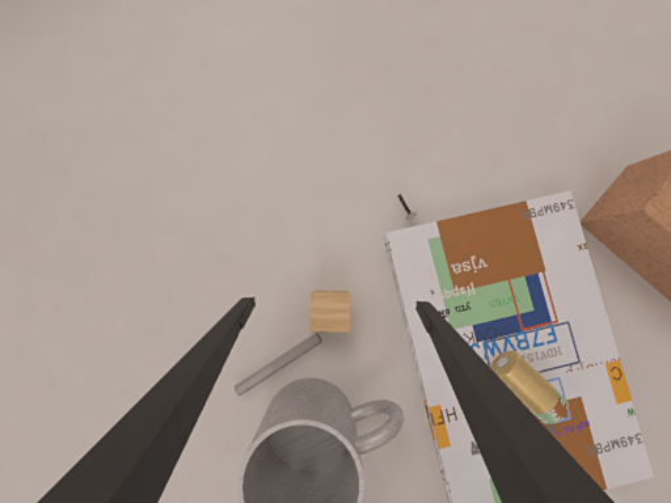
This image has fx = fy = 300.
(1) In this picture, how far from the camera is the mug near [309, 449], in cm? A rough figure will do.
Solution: 25
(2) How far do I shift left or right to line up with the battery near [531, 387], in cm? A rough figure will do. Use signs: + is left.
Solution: -14
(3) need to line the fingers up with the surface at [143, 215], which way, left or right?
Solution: left
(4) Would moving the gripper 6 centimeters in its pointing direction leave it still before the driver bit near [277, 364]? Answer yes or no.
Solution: yes
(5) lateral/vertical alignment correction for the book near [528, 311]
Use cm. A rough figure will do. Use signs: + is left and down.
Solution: -16, 6
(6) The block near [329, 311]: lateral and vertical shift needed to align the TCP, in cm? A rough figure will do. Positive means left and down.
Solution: 1, 5
